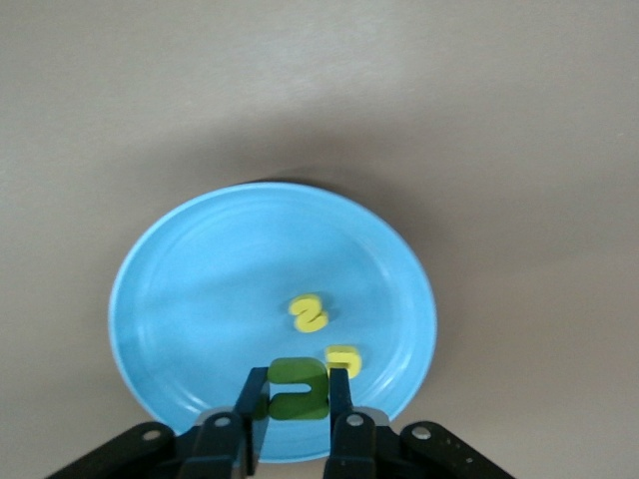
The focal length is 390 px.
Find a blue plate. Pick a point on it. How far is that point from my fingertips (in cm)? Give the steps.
Where the fingertips would meet: pixel (298, 390), depth ≈ 16.4 cm
Blue plate: pixel (205, 288), depth ≈ 24.1 cm
Ahead = object depth − fingertip depth = 24.1 − 16.4 = 7.7 cm
Right of the fingertips ≈ -6.3 cm
Down from the fingertips ≈ -3.4 cm
Straight-line distance = √(ahead² + right² + down²) = √(7.7² + (-6.3)² + (-3.4)²) = 10.5 cm
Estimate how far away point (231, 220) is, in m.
0.224
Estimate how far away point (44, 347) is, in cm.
25.7
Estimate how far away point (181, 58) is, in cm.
20.2
